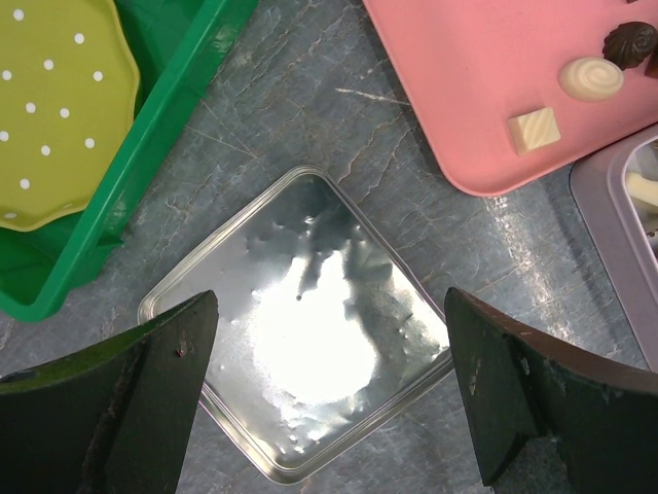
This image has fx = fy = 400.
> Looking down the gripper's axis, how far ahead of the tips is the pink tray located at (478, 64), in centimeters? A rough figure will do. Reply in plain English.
Looking down the gripper's axis, the fingertips are behind the pink tray located at (478, 64) by 19 cm.
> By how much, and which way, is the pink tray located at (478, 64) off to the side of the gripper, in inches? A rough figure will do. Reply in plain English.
In the left-right direction, the pink tray located at (478, 64) is displaced from the claw by 4 in right.
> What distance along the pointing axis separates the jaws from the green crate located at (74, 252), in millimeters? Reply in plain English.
Moving straight along its axis, the tool tip reaches the level of the green crate located at (74, 252) after 76 mm.
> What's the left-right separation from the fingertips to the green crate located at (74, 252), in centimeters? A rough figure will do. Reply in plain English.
The TCP must translate sideways to align with the green crate located at (74, 252), by 16 cm left.
